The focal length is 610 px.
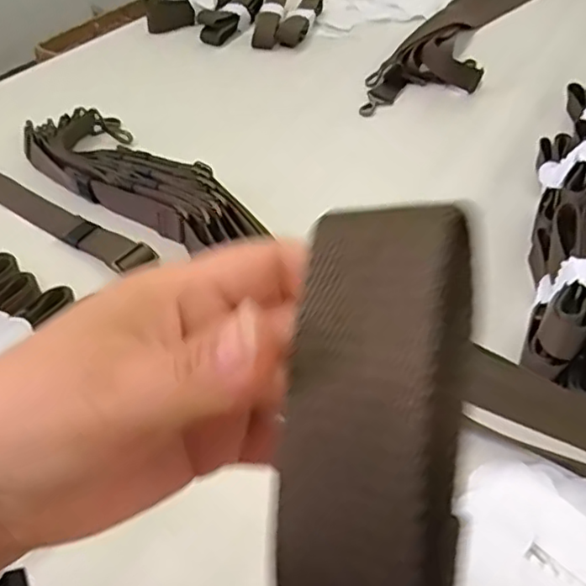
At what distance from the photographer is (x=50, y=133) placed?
29.67 inches

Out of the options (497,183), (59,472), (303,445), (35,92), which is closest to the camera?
(303,445)

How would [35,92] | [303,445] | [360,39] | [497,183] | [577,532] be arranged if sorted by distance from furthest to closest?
[360,39] → [35,92] → [497,183] → [577,532] → [303,445]

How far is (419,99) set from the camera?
901mm

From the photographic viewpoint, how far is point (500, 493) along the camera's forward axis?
448 mm

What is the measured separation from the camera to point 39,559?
39.8 centimetres

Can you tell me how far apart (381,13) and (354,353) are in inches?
45.46

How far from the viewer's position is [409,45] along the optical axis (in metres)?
0.953

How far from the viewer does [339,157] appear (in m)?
0.770

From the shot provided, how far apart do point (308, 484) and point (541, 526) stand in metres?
0.355

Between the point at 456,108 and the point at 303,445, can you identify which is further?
the point at 456,108

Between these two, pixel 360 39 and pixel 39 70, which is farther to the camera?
pixel 360 39

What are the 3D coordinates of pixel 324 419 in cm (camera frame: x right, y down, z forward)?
(0.7, 2.8, 13.9)

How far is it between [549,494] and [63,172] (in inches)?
22.54

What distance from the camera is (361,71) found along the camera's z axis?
94.2 cm

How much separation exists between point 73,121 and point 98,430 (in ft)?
2.300

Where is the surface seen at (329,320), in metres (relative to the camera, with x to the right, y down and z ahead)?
(0.008, 0.006, 0.140)

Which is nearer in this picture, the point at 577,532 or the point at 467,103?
the point at 577,532

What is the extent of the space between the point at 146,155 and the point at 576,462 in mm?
531

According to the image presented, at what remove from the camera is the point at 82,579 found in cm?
39.6

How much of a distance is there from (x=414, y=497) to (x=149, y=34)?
1.062m

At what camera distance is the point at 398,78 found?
921 millimetres

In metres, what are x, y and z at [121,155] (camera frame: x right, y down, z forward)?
(-0.202, -0.161, 0.704)
